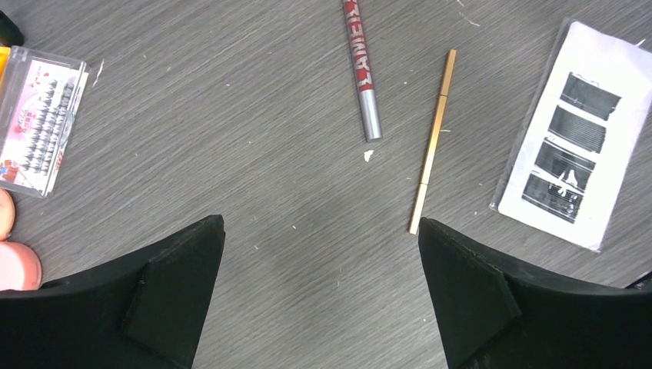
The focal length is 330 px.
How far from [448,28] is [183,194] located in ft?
0.851

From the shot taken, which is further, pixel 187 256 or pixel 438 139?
pixel 438 139

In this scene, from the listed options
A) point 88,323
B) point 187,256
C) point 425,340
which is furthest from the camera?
point 425,340

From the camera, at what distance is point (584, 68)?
267 mm

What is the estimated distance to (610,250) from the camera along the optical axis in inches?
10.09

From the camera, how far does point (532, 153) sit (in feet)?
0.865

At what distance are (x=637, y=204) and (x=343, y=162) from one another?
0.768ft

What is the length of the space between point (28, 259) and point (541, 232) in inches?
15.98

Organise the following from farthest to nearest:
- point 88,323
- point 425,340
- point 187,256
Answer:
point 425,340, point 187,256, point 88,323

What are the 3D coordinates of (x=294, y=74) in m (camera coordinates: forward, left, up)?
(0.277, 0.026, 0.093)

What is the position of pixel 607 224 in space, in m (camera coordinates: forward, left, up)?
(0.255, -0.218, -0.029)

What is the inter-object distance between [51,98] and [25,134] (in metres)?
0.037

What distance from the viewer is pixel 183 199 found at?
271 millimetres

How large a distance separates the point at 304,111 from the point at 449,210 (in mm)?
141

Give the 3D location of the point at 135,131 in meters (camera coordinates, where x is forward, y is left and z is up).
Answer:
(0.277, 0.160, 0.047)

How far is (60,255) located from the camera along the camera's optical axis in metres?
0.270

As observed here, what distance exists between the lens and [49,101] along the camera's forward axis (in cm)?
28.0

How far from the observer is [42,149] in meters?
0.276

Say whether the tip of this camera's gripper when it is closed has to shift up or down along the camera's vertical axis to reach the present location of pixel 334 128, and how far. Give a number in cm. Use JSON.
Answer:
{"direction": "up", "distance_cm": 6.5}

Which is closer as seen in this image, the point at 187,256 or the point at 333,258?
the point at 187,256

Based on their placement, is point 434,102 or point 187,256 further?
point 434,102

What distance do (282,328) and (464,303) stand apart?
19.1 centimetres

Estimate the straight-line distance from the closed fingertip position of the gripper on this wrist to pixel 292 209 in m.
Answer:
0.120

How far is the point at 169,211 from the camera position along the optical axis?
0.270 metres

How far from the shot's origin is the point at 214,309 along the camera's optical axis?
0.862ft

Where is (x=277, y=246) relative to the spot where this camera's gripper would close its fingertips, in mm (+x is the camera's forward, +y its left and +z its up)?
(116, 36, -30)

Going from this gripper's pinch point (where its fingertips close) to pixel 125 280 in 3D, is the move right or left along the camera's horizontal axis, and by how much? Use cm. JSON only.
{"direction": "left", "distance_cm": 4.5}
